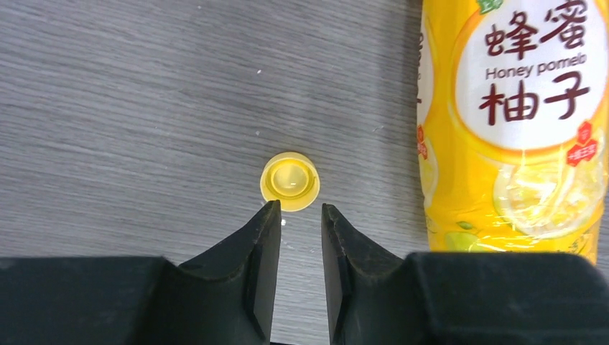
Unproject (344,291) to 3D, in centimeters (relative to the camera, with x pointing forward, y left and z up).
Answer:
(6.9, -0.9, -2.6)

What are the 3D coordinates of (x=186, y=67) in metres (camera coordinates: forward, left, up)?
(0.146, 0.056, 0.050)

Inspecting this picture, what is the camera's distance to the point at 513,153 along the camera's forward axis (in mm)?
110

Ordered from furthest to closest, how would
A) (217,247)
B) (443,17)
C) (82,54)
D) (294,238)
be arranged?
(294,238), (82,54), (443,17), (217,247)

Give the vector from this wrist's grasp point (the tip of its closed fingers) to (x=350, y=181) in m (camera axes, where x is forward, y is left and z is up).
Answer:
(0.024, -0.029, 0.014)

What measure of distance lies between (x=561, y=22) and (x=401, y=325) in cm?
11.0

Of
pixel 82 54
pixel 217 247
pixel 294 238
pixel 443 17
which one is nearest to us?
pixel 217 247

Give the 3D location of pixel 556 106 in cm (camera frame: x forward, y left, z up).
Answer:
(10.2, -8.4, 2.2)

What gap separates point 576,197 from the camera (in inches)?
4.46

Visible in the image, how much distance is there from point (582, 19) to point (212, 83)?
142mm

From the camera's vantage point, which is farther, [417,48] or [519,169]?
[417,48]

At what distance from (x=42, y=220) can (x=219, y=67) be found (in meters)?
0.135

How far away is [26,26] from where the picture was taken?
0.446ft

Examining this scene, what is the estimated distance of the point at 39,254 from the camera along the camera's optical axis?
0.597 feet

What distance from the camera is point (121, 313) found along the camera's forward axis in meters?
0.031

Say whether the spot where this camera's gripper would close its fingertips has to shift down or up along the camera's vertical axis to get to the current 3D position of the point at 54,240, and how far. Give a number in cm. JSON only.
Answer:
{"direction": "down", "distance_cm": 2.1}

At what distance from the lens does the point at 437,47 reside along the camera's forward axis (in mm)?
119

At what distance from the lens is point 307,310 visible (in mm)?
210

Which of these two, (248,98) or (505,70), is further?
(248,98)

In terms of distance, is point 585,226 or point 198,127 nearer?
point 585,226

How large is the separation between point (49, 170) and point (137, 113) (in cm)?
6.0

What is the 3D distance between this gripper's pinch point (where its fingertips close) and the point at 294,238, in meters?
0.043

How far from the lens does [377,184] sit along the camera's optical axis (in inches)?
6.90

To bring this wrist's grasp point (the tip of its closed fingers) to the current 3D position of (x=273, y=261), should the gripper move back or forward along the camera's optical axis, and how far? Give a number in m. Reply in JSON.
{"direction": "back", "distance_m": 0.022}

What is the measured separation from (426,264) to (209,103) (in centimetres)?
14.0

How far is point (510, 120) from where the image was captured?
10.7cm

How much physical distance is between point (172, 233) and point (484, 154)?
16.4cm
